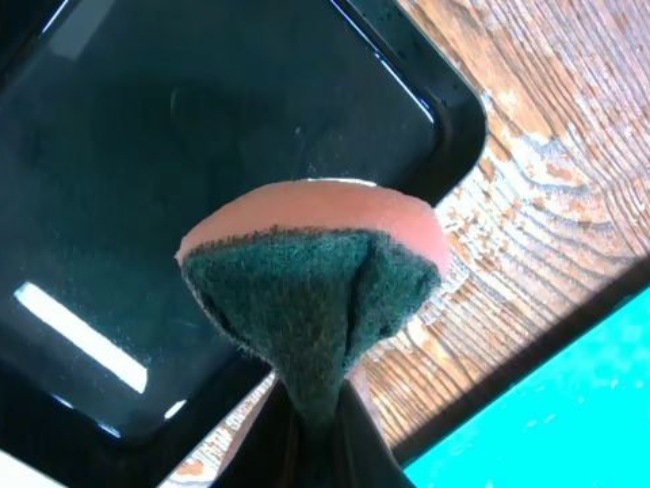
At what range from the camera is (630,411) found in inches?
11.86

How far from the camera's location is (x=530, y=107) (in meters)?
0.236

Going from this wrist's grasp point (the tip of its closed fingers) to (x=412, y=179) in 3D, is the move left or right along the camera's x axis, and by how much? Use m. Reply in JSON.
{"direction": "right", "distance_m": 0.049}

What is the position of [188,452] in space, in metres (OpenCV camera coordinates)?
(-0.070, 0.106, 0.222)

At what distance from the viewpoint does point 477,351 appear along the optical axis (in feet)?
0.899

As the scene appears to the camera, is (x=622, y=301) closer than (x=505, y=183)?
No

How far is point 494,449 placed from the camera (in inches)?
11.55

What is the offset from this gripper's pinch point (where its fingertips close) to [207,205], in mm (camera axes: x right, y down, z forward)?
(-56, -54, 128)

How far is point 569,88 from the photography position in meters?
0.236

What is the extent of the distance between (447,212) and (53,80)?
0.679 feet

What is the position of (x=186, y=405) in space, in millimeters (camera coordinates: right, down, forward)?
(-81, 94, 252)

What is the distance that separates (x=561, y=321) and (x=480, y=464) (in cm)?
11.0

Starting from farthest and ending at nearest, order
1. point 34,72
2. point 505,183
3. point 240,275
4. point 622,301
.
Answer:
point 622,301, point 505,183, point 34,72, point 240,275

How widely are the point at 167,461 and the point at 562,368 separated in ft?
0.800

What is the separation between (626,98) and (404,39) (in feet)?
0.454

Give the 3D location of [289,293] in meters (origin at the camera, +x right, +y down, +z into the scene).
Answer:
(-0.006, 0.009, 0.077)

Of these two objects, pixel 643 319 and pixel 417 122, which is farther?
pixel 643 319

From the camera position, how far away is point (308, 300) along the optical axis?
7.7 centimetres

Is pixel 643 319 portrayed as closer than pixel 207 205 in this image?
No

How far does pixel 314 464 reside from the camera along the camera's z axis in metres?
0.078

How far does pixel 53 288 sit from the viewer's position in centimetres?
22.5

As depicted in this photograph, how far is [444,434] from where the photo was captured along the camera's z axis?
28.8cm

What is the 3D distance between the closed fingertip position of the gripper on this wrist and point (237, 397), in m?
0.145

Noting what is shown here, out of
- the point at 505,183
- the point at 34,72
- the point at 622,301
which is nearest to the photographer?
the point at 34,72

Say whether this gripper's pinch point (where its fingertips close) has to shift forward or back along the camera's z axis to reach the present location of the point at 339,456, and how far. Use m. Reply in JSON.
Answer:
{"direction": "back", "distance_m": 0.028}

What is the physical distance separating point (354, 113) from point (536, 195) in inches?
4.56

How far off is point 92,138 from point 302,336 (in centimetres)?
18.1
